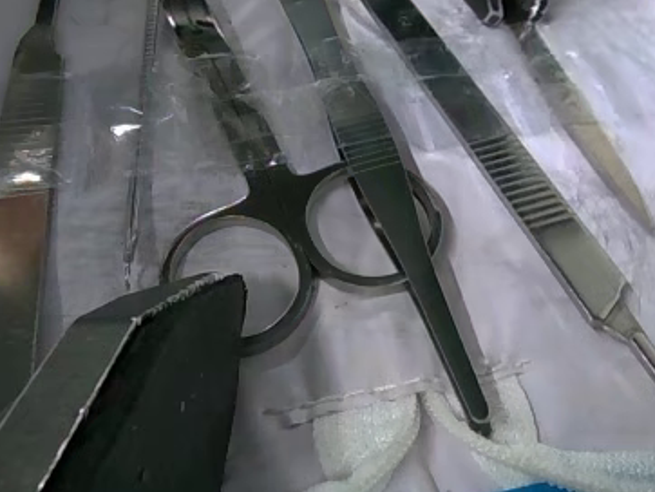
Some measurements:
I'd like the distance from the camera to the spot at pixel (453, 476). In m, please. Around 0.095 metres.
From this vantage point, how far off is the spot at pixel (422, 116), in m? 0.143 metres or so.
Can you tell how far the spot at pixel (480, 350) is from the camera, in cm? About 10.7 centimetres from the camera.
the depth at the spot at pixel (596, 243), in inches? I'd say 4.7 inches.
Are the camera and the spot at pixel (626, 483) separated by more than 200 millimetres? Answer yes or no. No.
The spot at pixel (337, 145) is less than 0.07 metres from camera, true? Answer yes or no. No.
